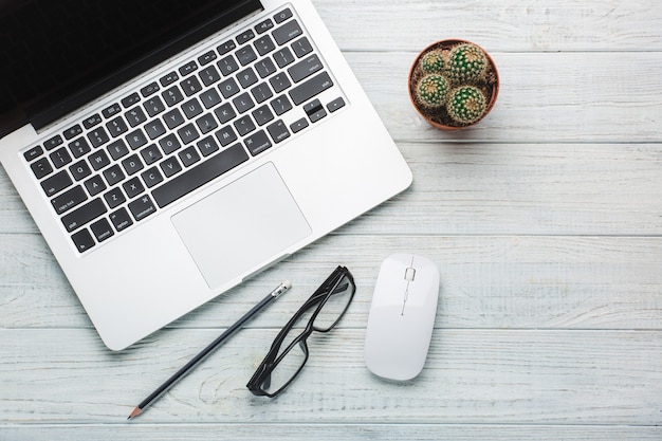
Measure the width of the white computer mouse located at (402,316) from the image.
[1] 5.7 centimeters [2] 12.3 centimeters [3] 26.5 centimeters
1
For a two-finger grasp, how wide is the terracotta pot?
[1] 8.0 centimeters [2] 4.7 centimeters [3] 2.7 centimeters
1
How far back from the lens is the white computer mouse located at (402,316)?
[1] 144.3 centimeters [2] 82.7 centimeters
2
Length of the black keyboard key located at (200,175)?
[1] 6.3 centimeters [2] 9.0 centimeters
2
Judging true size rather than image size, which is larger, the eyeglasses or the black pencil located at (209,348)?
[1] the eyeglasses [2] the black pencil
2
